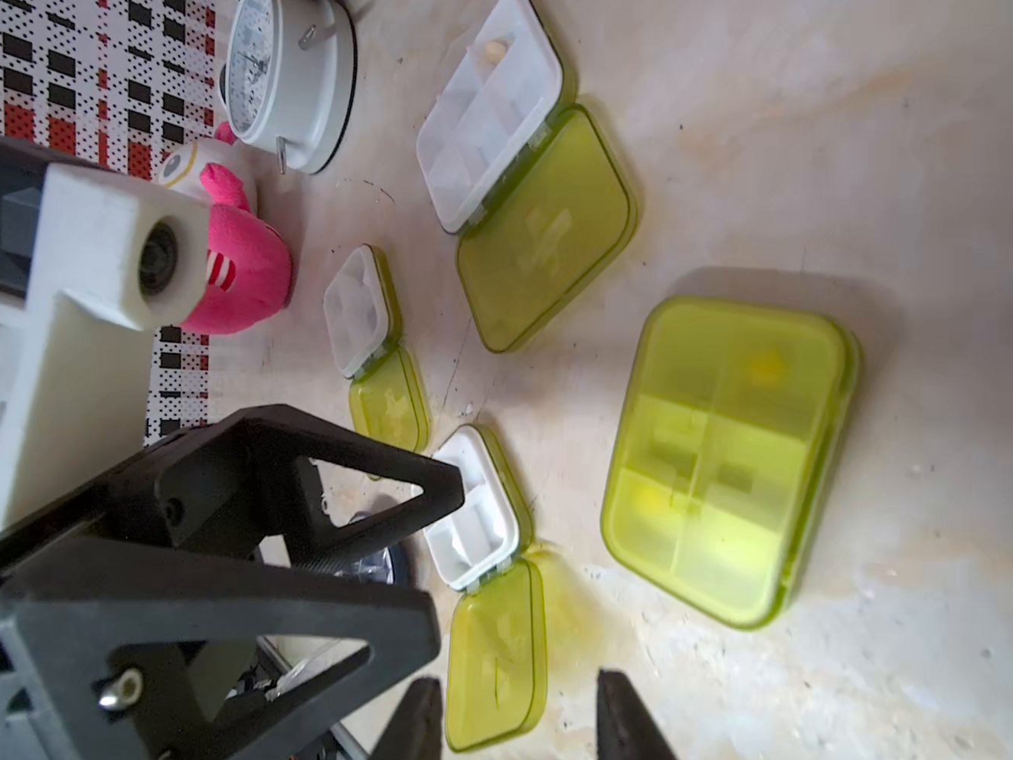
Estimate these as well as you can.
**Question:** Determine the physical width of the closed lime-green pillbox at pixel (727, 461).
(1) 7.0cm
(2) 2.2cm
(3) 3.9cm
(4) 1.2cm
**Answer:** (1) 7.0cm

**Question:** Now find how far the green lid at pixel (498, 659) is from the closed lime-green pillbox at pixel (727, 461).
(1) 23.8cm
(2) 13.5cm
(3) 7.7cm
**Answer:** (2) 13.5cm

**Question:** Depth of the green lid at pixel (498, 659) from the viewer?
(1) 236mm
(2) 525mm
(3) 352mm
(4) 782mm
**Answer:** (1) 236mm

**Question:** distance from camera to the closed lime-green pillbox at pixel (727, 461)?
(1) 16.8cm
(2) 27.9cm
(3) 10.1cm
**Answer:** (1) 16.8cm

